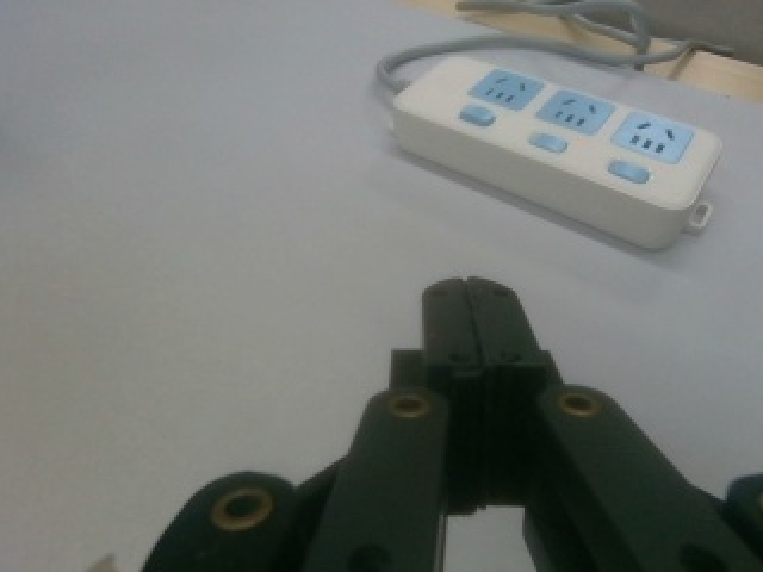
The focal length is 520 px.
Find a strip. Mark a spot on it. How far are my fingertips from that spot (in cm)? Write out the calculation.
Where the fingertips would meet: pixel (459, 316), depth ≈ 11.2 cm
Strip: pixel (551, 132), depth ≈ 26.7 cm
Forward = object depth - fingertip depth = 26.7 - 11.2 = 15.5 cm
Right of the fingertips ≈ 6.0 cm
Down from the fingertips ≈ -8.6 cm
Straight-line distance = sqrt(forward^2 + right^2 + down^2) = sqrt(15.5^2 + 6.0^2 + (-8.6)^2) = 18.7 cm
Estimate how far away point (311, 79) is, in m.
0.363
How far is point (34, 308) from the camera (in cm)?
24.0
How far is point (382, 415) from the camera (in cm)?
6.9
